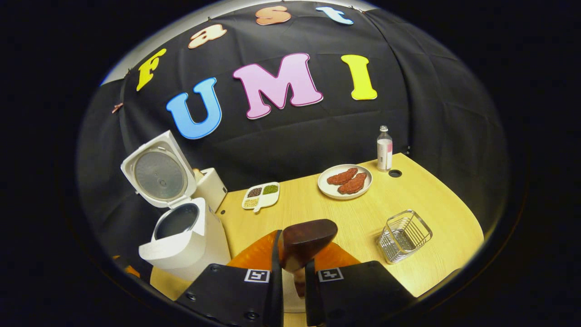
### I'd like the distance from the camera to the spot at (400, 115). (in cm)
It's about 67.4 cm away.

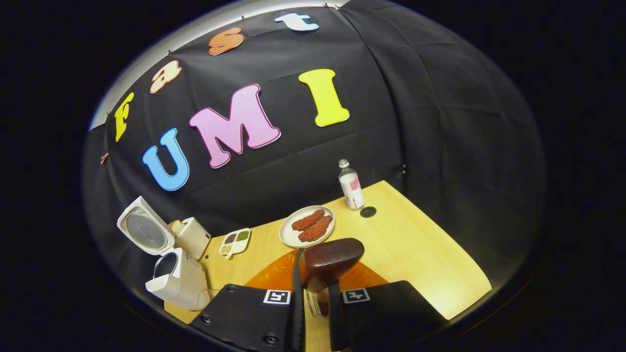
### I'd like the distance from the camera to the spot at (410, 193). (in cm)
It's about 89.3 cm away.

